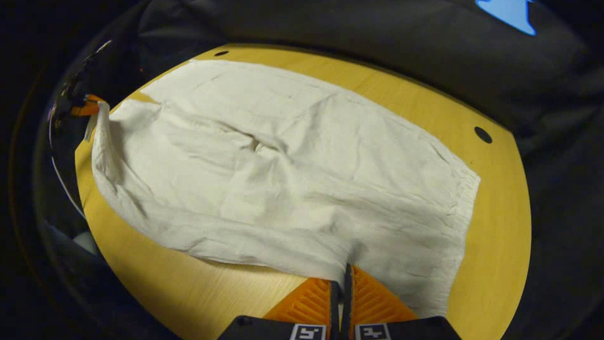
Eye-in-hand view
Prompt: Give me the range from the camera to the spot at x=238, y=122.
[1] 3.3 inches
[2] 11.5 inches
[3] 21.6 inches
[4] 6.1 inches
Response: 2

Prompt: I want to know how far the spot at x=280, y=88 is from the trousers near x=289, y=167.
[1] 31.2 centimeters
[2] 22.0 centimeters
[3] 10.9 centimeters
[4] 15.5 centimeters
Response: 2

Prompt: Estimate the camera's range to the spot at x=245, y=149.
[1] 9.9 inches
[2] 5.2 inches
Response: 1

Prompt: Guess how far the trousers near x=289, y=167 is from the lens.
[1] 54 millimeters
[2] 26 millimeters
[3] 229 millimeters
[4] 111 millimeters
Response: 3

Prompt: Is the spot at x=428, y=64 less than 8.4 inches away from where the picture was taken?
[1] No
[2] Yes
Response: 1

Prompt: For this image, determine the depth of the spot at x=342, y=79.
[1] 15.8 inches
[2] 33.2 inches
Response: 1

